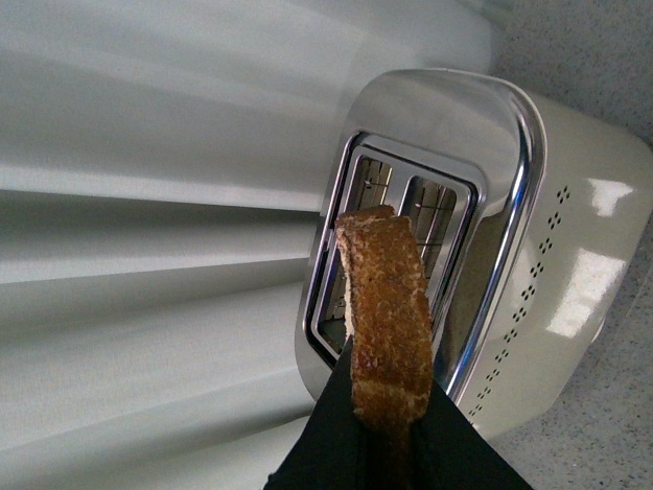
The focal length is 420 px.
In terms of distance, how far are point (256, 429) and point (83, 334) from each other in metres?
0.243

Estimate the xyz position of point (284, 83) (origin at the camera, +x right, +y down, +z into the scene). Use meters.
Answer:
(-0.035, -0.138, 0.354)

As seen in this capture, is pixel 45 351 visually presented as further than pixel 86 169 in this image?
Yes

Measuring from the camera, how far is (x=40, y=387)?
296 millimetres

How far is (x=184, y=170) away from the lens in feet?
1.039

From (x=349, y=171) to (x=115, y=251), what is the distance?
18.0cm

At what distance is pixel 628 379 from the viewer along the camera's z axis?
0.307m

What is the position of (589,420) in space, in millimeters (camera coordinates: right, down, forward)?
(212, 141, 329)

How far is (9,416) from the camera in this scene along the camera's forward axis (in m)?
0.290

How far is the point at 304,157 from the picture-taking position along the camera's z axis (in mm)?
385

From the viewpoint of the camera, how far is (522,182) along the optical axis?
189 millimetres

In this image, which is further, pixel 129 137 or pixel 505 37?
pixel 505 37

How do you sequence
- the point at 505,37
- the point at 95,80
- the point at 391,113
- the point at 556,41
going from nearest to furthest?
the point at 391,113 < the point at 95,80 < the point at 556,41 < the point at 505,37

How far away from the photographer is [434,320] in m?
0.224

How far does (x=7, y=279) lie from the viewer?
274 mm

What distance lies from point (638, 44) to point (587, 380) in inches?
10.18

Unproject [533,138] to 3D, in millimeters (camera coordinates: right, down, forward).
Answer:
(94, -48, 187)

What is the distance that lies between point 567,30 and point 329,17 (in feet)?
0.661

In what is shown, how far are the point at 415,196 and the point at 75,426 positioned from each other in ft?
1.044

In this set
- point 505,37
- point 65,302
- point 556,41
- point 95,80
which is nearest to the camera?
point 95,80

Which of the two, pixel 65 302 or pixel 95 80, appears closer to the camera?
pixel 95 80

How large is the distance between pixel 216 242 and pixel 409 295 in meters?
0.294

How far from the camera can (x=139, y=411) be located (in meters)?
0.360
